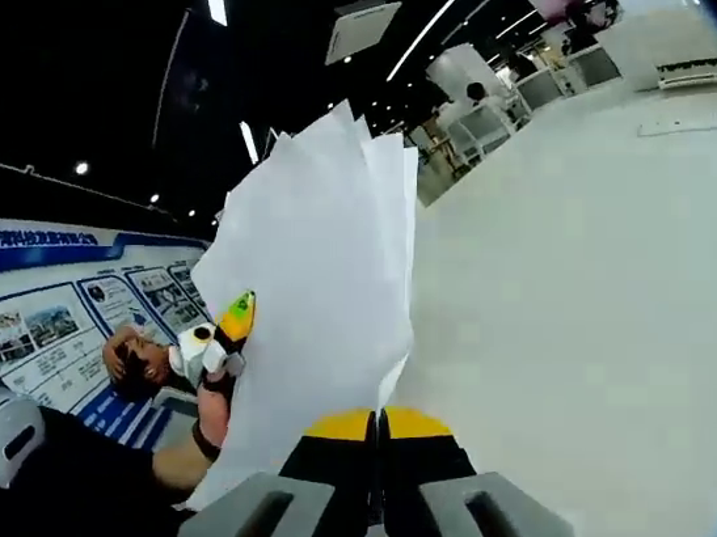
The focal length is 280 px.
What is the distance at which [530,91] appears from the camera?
164.9 cm

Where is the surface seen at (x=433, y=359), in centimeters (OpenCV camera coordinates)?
(5.1, 6.3, 17.8)

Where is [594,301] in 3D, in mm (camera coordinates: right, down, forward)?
(128, 16, 109)

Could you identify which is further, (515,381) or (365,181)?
(365,181)

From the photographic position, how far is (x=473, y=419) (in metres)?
0.114

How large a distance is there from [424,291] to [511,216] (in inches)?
5.13

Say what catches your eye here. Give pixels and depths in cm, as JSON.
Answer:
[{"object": "white table", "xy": [611, 294], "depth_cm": 10.2}, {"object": "papers", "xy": [323, 294], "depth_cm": 20.2}]

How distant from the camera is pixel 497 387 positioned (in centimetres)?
12.0

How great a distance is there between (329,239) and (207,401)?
0.769ft

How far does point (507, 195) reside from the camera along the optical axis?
1.055 ft

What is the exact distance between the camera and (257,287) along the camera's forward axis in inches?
9.44

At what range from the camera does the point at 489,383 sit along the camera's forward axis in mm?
126

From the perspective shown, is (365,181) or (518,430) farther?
(365,181)

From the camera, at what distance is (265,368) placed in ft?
0.743

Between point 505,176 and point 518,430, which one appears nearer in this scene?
point 518,430

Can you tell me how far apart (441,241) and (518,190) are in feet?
0.425

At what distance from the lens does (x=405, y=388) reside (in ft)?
0.566

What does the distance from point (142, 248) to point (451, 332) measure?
3698 millimetres
